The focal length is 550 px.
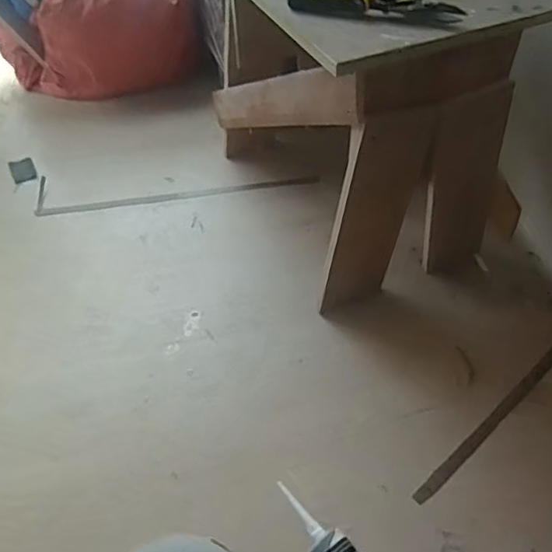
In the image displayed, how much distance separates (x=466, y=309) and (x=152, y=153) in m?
0.889

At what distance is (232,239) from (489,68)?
64.2 cm

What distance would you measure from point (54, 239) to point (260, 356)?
1.854ft

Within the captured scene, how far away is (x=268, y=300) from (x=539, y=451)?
56.0cm

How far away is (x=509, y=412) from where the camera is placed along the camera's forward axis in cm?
92.1

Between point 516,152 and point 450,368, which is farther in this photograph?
point 516,152

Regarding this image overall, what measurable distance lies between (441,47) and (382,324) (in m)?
0.523

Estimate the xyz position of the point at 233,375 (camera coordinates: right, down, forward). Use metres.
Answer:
(-0.077, 0.185, 1.019)

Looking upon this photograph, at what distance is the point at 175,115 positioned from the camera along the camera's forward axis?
1.591 metres

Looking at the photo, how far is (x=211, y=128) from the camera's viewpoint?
151.4 cm

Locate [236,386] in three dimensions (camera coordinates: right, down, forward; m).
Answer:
(-0.071, 0.202, 1.005)

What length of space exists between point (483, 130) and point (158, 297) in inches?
27.31

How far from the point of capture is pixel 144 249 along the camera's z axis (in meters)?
1.224

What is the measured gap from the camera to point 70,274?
1190mm

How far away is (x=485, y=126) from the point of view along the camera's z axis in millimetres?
881

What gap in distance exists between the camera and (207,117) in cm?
156.4

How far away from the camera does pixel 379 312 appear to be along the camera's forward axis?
42.09 inches

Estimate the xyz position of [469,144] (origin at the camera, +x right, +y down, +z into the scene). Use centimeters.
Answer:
(32.5, -22.0, 90.1)

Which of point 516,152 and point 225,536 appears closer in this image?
point 225,536

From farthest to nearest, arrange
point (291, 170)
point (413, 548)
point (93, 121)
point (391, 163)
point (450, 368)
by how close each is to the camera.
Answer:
point (93, 121) → point (291, 170) → point (450, 368) → point (391, 163) → point (413, 548)

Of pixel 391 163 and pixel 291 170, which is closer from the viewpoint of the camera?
pixel 391 163

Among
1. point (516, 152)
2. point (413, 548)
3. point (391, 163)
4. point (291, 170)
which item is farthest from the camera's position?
point (291, 170)

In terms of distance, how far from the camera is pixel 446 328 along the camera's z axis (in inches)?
40.70
